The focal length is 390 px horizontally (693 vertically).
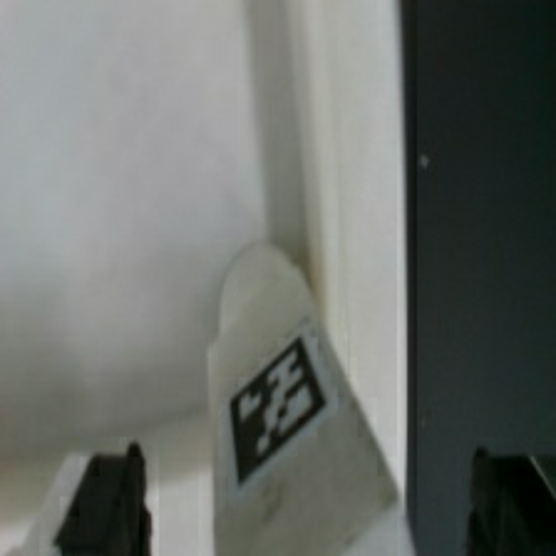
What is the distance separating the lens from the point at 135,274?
0.465 ft

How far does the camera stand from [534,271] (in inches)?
6.71

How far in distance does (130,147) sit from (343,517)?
104mm

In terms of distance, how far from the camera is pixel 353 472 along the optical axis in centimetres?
6.9

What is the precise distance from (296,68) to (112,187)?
0.223ft

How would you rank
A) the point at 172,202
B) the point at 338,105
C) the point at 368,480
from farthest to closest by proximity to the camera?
the point at 172,202, the point at 338,105, the point at 368,480

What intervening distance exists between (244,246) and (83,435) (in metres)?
0.073

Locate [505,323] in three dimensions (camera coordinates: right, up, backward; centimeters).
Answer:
(9.8, -1.2, -17.3)

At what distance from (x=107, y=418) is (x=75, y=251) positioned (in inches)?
1.46

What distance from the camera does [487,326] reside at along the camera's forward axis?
17.1 centimetres

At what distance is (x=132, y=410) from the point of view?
0.149 meters

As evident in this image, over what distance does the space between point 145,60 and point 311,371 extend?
0.085 m

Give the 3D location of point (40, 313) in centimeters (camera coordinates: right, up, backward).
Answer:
(-8.5, -0.8, -13.9)

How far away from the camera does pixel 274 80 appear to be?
13.8 centimetres

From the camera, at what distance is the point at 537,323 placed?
17.5cm

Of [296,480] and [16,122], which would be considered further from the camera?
[16,122]

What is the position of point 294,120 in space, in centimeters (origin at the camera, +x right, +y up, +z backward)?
(0.4, 3.1, -14.2)

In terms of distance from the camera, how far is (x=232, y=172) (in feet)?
0.464

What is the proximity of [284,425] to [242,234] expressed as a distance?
0.070 m

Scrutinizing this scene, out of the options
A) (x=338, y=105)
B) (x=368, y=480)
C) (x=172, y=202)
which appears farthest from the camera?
(x=172, y=202)

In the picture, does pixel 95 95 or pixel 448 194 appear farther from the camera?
pixel 448 194

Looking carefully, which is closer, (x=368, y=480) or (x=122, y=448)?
(x=368, y=480)

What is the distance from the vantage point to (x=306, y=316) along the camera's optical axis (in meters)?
0.102
